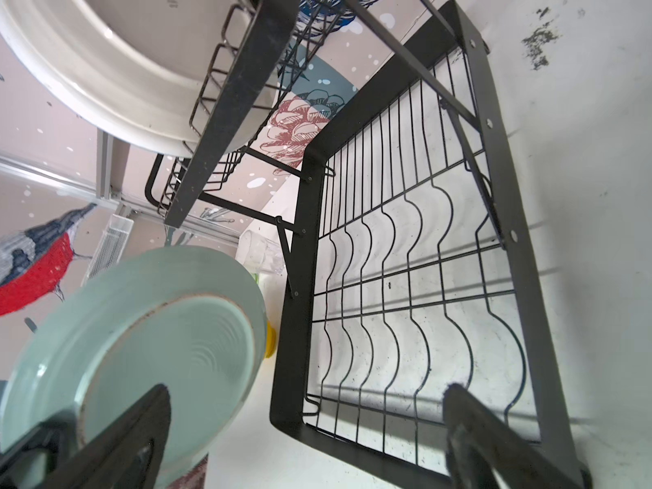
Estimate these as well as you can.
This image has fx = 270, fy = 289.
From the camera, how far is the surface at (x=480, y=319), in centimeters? I'd say 24.4 cm.
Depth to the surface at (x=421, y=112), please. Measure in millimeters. It's roughly 338 mm from the lens.
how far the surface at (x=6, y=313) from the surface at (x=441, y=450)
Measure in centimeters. The distance is about 87.7 cm.
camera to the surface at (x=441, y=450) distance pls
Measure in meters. About 0.241 m from the camera.
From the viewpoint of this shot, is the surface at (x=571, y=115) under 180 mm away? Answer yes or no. No.
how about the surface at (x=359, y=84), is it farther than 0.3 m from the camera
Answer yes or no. Yes.
